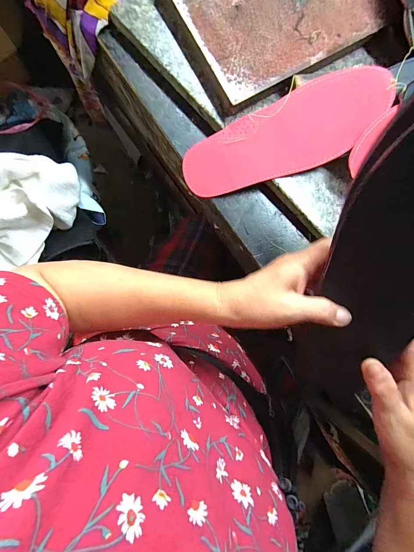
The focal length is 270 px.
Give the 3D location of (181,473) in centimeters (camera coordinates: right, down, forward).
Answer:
(-1.8, 13.6, 18.7)

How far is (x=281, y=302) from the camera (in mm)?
236

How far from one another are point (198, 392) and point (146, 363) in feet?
0.21

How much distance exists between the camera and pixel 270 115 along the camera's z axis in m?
0.33

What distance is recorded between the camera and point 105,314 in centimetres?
27.9

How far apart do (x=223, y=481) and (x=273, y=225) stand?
0.28 meters

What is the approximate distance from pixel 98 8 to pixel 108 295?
0.36 meters

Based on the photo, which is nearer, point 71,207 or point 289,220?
point 289,220

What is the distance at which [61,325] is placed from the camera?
0.794 feet

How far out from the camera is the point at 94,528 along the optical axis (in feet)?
0.41

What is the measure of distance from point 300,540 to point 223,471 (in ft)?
2.62

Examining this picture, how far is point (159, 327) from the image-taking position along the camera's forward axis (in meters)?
0.40

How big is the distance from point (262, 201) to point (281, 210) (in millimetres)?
28

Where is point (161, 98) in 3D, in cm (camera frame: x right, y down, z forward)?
(-5.8, -22.7, 34.8)

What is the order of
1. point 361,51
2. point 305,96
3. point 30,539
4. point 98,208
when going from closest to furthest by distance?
point 30,539 < point 305,96 < point 361,51 < point 98,208

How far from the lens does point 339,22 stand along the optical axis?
343 mm

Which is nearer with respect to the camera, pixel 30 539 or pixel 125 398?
pixel 30 539

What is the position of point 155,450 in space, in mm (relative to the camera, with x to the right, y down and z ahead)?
(-35, 116, 181)

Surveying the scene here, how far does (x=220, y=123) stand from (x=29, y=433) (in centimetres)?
35.1

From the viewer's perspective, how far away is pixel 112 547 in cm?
12.4

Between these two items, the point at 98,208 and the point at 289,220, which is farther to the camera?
the point at 98,208

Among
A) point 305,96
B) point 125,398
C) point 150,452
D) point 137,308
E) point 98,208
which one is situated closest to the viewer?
point 150,452

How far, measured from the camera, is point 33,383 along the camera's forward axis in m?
0.16
